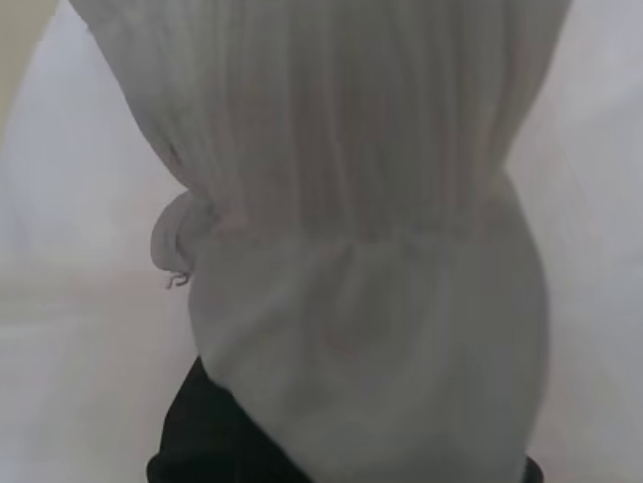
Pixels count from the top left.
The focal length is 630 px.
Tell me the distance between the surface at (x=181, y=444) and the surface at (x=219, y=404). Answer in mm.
5 millimetres
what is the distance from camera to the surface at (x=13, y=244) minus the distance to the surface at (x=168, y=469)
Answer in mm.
104 millimetres
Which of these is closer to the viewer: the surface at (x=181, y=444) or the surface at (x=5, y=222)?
the surface at (x=181, y=444)
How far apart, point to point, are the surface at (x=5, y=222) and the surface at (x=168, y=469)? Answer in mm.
134 millimetres
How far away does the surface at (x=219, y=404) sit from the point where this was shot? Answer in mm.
64 millimetres
